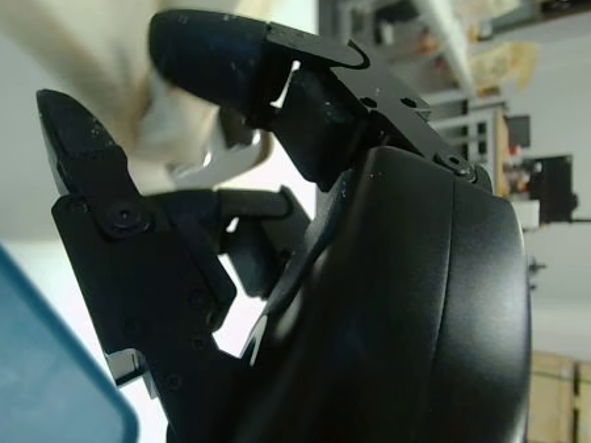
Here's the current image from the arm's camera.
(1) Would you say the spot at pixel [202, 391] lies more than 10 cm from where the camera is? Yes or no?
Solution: No.
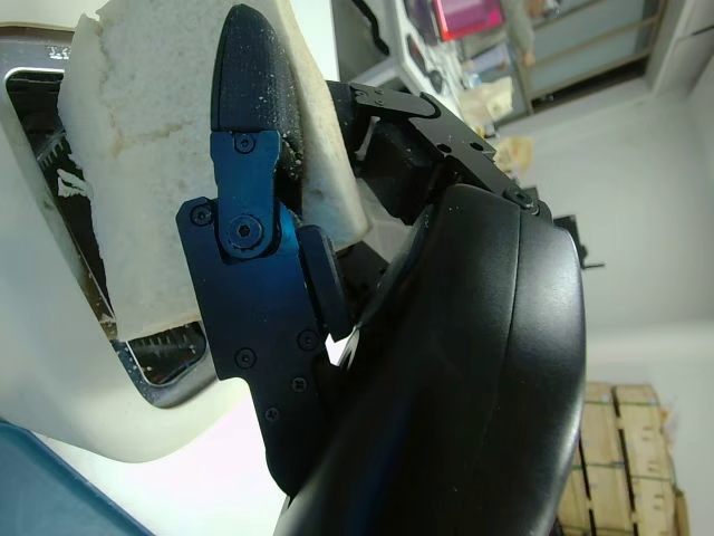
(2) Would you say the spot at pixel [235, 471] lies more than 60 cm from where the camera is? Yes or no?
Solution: No.
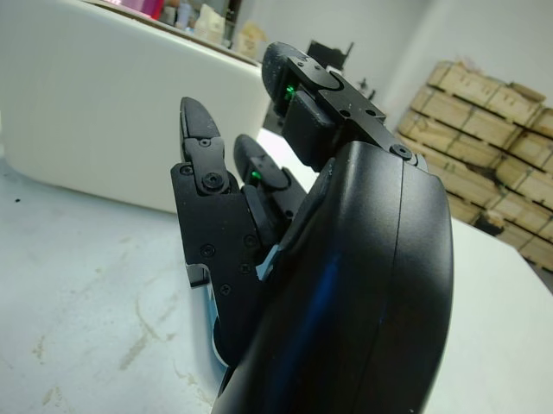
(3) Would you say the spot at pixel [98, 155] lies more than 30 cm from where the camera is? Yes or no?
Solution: No.
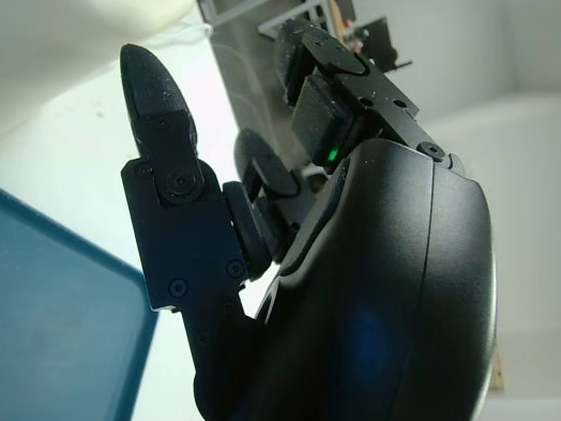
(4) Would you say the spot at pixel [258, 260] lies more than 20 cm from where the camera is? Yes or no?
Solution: No.
